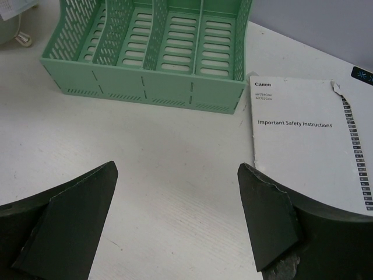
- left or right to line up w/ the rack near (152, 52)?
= left
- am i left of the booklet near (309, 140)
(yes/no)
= Yes.
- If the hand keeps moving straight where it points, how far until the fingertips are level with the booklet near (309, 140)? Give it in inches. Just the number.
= 6.6
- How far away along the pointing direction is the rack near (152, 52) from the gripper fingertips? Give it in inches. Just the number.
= 12.7
